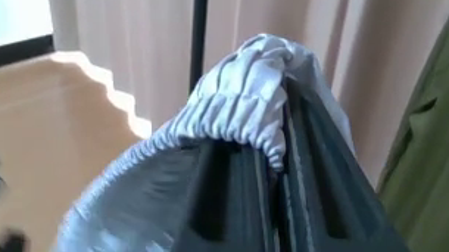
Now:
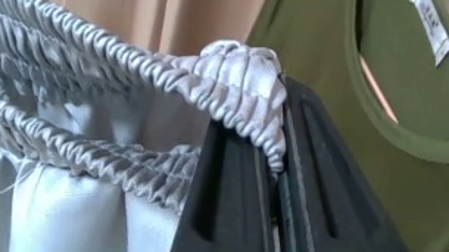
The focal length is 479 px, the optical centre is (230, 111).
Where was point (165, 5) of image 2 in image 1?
out of view
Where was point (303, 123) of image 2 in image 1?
on the gripper
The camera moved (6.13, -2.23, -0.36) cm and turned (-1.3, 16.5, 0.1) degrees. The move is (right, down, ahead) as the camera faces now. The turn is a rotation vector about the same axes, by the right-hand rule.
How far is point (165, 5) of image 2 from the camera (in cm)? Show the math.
In image 1: out of view, so can't triangulate
Depth by eye ~ 70.7 cm
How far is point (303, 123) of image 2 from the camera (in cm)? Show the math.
In image 1: it moves with the camera, so can't triangulate
Depth by eye ~ 11.1 cm
